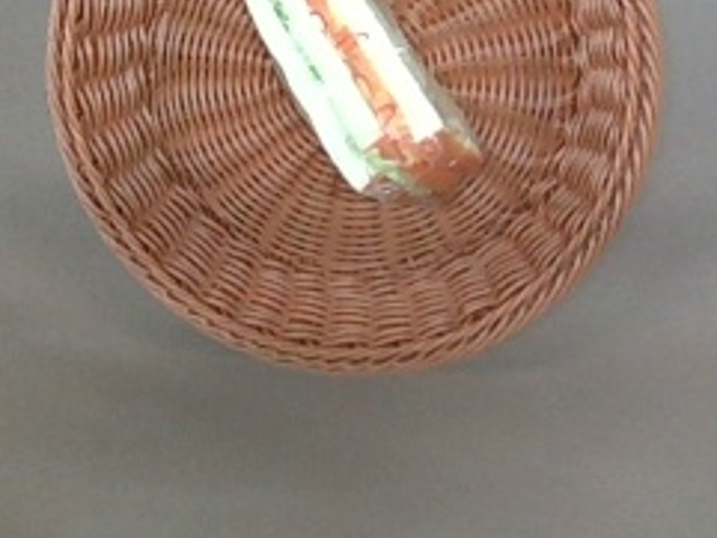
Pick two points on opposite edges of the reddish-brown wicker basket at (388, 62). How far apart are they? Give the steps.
Actual size ≈ 29.0 cm
Edges: (49, 62), (658, 62)
Size in pixels = 658 − 49 = 609 px
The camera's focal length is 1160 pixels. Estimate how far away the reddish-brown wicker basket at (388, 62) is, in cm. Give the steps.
Distance = focal length × actual size / size in pixels = 1160 × 29.0 / 609 = 55.2 cm
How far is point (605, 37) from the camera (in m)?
0.559
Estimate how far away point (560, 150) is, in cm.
59.1
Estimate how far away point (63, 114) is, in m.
0.559
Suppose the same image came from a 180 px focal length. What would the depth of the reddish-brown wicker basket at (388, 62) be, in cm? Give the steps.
Distance = focal length × actual size / size in pixels = 180 × 29.0 / 609 = 8.6 cm
